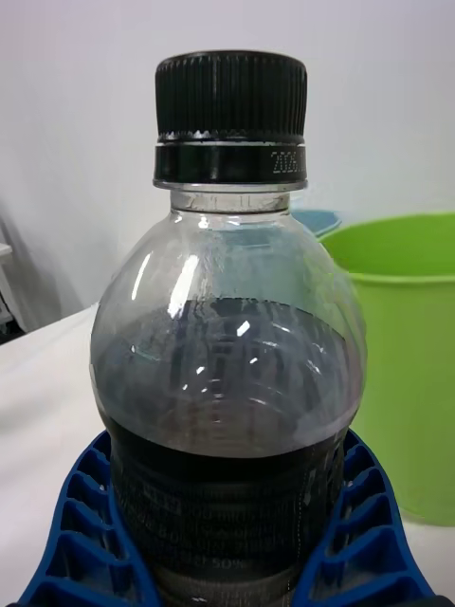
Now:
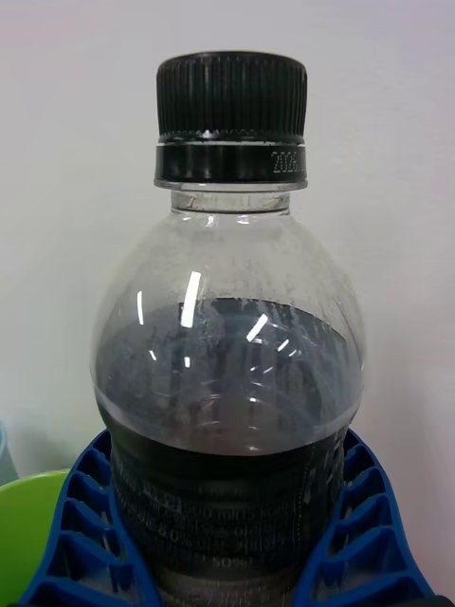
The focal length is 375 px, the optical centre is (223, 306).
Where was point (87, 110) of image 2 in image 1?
out of view
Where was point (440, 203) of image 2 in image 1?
out of view
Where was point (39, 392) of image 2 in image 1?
[356, 183]
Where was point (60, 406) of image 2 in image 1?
[378, 193]
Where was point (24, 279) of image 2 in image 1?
[375, 57]
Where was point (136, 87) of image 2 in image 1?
out of view
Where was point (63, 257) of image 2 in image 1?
[428, 17]
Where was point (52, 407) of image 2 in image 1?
[368, 196]
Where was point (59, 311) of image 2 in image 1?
[406, 83]
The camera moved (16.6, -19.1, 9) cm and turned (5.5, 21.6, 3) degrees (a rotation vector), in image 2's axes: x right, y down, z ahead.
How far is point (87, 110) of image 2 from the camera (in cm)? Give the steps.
In image 1: out of view, so can't triangulate
Depth by eye ≈ 26.6 cm
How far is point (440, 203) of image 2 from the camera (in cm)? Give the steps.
In image 1: out of view, so can't triangulate
Depth by eye ≈ 23.7 cm
